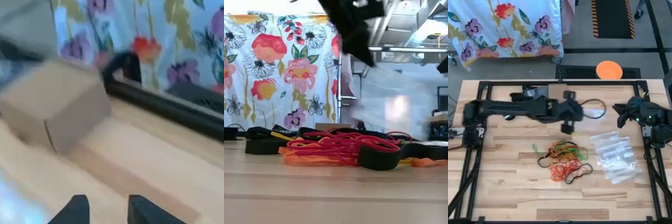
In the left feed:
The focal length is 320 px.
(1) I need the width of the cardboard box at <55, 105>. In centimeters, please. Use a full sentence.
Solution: The physical width of the cardboard box at <55, 105> comes out to 14.2 centimeters.
